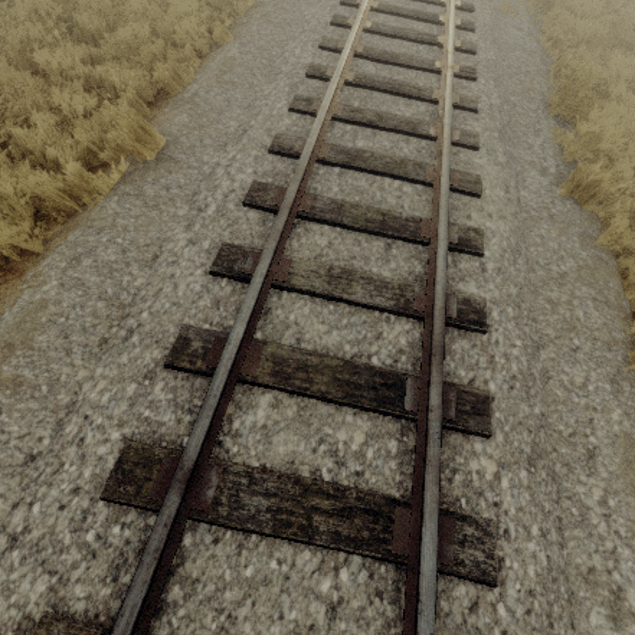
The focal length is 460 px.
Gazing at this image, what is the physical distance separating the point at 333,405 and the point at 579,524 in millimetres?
1953

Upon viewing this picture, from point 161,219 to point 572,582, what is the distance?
461cm

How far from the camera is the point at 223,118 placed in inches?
236

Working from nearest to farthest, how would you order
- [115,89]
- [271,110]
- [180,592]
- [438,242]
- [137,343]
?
[180,592], [137,343], [438,242], [271,110], [115,89]

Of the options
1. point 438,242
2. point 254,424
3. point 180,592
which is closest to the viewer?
point 180,592

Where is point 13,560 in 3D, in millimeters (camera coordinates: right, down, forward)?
(-1749, 1407, 2719)

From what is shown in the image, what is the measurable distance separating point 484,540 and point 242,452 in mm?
1682

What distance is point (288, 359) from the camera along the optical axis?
3.61 m

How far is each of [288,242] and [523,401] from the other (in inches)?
99.7

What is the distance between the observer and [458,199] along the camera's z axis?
5.18 metres

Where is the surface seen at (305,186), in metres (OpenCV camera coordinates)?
(-0.11, -1.40, 4.93)

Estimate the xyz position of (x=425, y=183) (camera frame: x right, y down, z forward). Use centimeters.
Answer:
(125, -153, 525)

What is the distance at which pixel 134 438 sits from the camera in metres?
3.18

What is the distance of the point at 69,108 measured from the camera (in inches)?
238

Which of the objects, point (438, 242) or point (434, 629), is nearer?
point (434, 629)

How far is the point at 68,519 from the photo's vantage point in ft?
9.30

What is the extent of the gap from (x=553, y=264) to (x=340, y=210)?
238cm

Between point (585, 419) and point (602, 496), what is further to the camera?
point (585, 419)

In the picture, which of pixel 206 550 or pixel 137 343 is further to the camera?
pixel 137 343

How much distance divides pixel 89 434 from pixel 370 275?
8.47 ft

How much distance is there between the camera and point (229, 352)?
11.1 ft

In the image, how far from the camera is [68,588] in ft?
8.60

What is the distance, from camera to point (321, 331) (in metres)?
3.87
